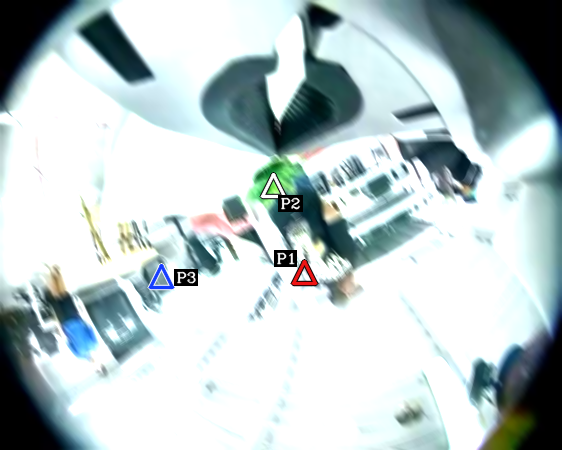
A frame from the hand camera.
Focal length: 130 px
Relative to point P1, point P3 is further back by 209cm.
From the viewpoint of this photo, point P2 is 31cm away.
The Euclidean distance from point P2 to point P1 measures 66cm.
